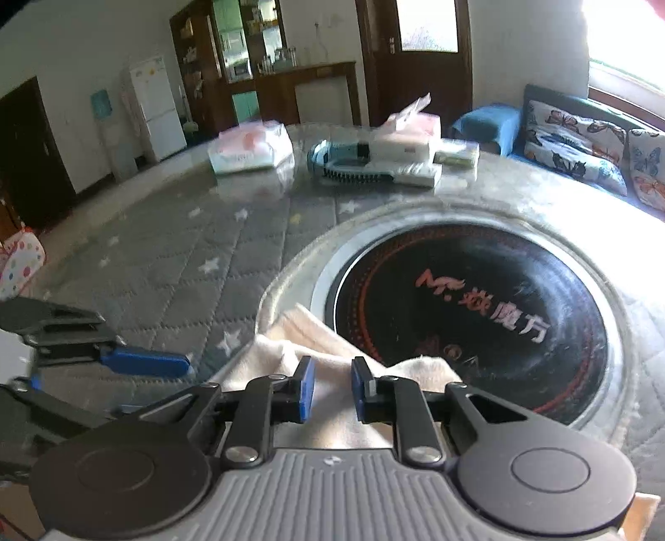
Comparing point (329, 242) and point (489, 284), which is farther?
point (329, 242)

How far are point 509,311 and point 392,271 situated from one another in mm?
104

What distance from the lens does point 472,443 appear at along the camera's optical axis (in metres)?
0.06

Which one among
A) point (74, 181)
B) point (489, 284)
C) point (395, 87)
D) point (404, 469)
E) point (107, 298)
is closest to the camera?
point (404, 469)

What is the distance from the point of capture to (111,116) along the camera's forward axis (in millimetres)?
2949

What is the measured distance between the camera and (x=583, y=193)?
1.119ft

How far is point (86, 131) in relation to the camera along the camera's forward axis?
2.83 meters

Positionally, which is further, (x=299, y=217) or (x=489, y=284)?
(x=299, y=217)

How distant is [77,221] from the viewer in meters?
2.62

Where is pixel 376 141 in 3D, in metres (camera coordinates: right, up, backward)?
(0.061, 0.181, -0.409)

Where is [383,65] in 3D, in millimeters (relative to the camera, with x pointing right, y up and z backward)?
(415, 1687, -2132)

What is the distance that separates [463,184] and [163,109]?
4.12 metres

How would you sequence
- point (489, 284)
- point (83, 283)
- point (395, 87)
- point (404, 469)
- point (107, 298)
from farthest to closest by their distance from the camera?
point (395, 87) → point (83, 283) → point (107, 298) → point (489, 284) → point (404, 469)

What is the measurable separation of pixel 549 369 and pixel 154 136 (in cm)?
427.5

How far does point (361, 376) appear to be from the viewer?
10.7cm

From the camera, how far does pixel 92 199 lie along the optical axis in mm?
3078

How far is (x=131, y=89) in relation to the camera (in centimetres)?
277.4

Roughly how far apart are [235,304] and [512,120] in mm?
1607

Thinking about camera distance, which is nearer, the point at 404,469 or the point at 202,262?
the point at 404,469

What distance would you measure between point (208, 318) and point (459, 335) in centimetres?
19.5

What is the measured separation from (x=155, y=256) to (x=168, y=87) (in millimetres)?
4086

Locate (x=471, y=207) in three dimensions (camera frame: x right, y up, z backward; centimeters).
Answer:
(15.8, 7.4, -32.7)

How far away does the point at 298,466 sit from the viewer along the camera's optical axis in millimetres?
49
